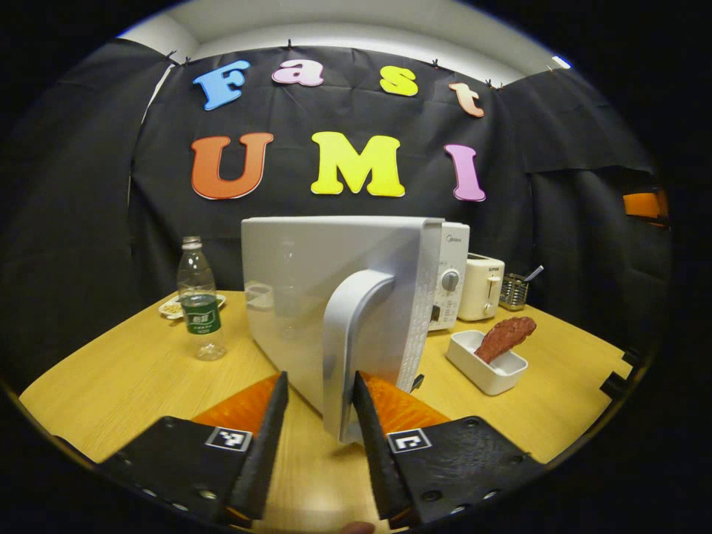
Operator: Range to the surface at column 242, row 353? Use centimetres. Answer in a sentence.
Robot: Seen from the camera, the surface at column 242, row 353 lies at a depth of 32.8 centimetres.
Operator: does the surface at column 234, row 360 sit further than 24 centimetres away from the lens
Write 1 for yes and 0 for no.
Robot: 1
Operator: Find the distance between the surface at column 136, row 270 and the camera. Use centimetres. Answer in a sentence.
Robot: The surface at column 136, row 270 sits 56.5 centimetres from the camera.
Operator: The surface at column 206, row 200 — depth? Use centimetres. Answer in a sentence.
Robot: The estimated depth of the surface at column 206, row 200 from the camera is 65.5 centimetres.
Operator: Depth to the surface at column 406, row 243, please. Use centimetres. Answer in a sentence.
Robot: The camera is separated from the surface at column 406, row 243 by 11.8 centimetres.
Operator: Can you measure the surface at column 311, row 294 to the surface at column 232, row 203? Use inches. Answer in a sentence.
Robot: The straight-line distance between the surface at column 311, row 294 and the surface at column 232, row 203 is 26.9 inches.
